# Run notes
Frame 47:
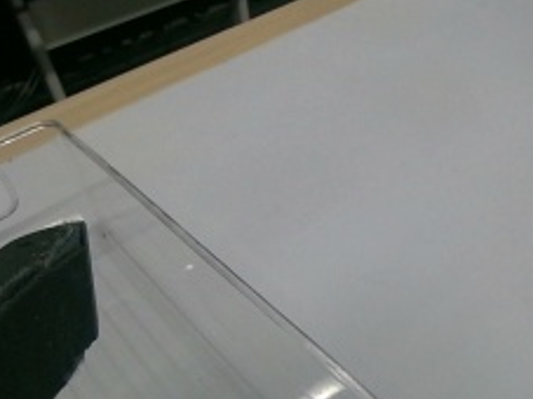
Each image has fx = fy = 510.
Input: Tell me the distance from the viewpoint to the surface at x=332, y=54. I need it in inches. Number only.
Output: 18.8
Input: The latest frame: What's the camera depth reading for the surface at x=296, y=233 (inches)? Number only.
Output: 12.0
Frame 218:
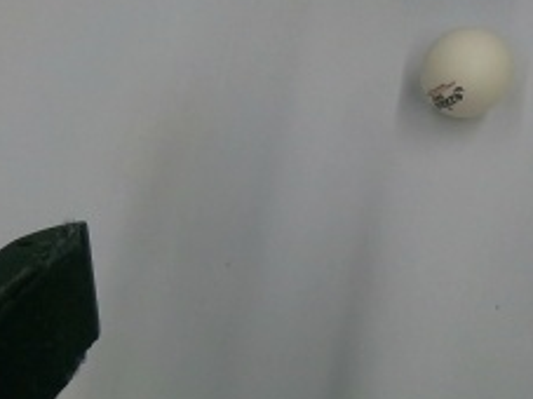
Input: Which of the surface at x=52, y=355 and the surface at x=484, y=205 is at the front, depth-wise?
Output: surface at x=52, y=355
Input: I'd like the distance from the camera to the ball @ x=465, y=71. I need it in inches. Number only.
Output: 8.3
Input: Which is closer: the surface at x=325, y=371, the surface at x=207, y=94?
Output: surface at x=325, y=371
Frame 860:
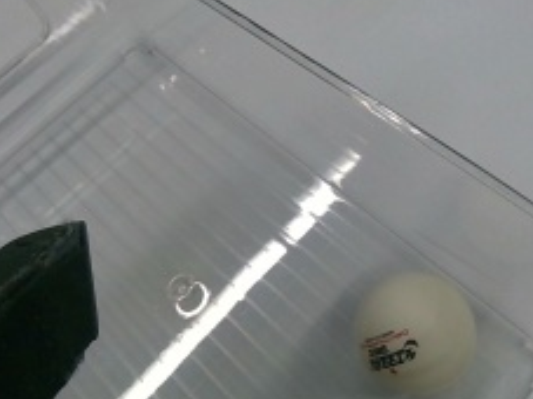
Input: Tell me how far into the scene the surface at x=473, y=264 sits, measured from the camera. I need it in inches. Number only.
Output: 7.9
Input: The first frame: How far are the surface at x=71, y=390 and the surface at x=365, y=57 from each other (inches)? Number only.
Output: 14.3
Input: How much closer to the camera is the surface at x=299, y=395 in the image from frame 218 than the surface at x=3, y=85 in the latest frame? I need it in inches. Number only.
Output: 2.6
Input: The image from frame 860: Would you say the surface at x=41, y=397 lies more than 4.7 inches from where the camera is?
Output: No
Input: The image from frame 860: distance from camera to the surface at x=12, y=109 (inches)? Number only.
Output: 11.3
